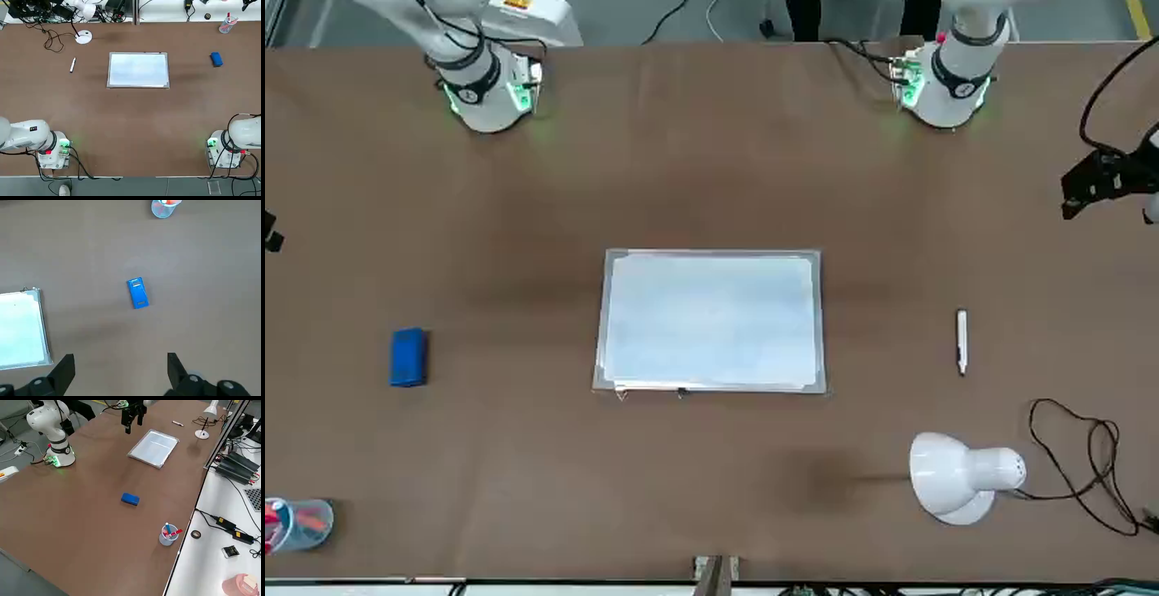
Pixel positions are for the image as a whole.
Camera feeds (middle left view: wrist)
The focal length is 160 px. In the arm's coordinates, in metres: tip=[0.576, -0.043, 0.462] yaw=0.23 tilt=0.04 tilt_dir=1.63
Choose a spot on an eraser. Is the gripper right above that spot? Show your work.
Eraser: pixel (137, 292)
Going straight down, the gripper lands at: (128, 303)
Offset right in the image ≈ 0.034 m
Offset up in the image ≈ 0.042 m
Image right, in the arm's axes = (cos(yaw), sin(yaw)) = (cos(0.23), sin(0.23)) = (0.974, 0.228)
Image up, in the arm's axes = (-sin(yaw), cos(yaw)) = (-0.228, 0.974)
Move = offset right * image right + offset up * image up = 0.034 * (0.974, 0.228) + 0.042 * (-0.228, 0.974) = (0.024, 0.049) m
Goal = tip + move = (0.576, -0.043) + (0.024, 0.049) = (0.600, 0.006) m
Length of the move = sqrt(0.024^2 + 0.049^2) = 0.055 m
Lined up (within 0.02 m)? 0.055 >= 0.02, so no
